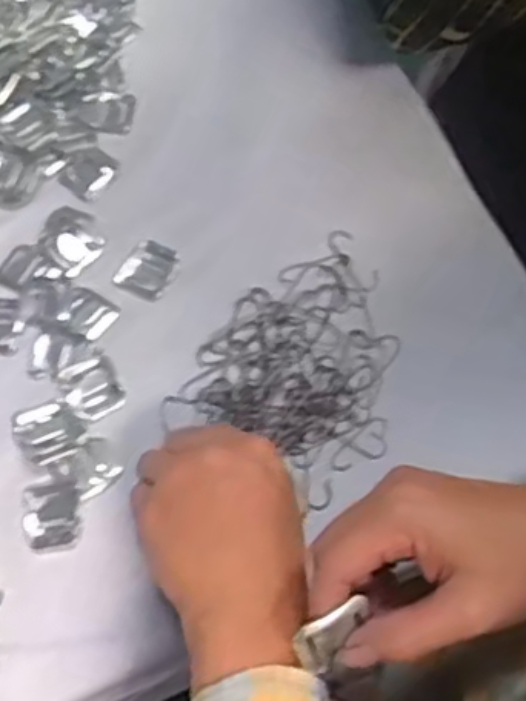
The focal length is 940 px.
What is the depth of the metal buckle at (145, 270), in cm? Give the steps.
Edges: (159, 243), (133, 294)
Real size: about 3.6 cm
Size in pixels = sqrt((159 - 133)^2 + (294 - 243)^2) = 57 px
Depth = focal length * real size / size in pixels = 940 * 3.6 / 57 = 59.4 cm
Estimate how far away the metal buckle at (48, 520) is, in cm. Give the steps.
Edges: (51, 481), (51, 551)
Real size: about 3.8 cm
Size in pixels = 551 - 481 = 70 px
Depth = focal length * real size / size in pixels = 940 * 3.8 / 70 = 51.0 cm
